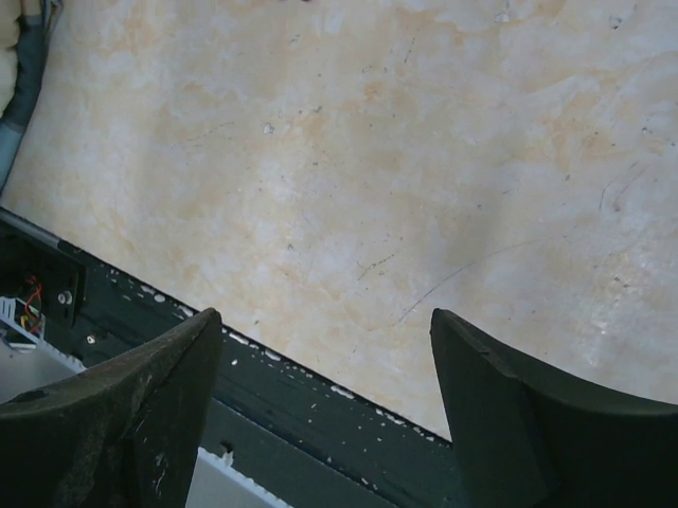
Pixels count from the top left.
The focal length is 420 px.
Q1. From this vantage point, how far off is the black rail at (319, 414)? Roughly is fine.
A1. around 32 cm

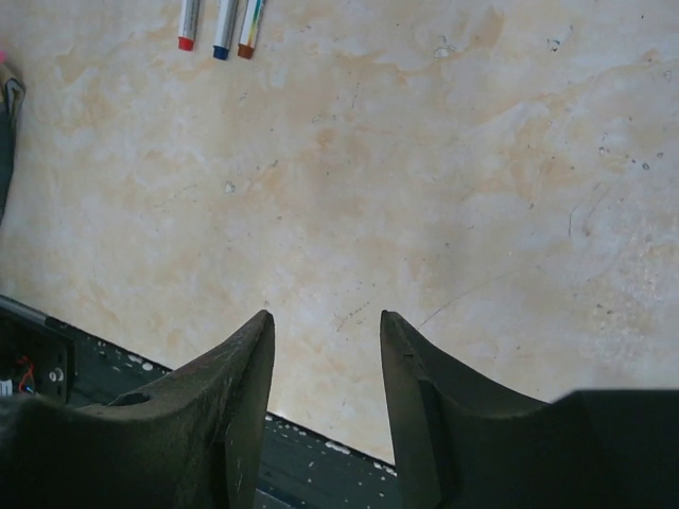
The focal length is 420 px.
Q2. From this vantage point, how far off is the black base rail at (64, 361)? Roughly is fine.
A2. around 40 cm

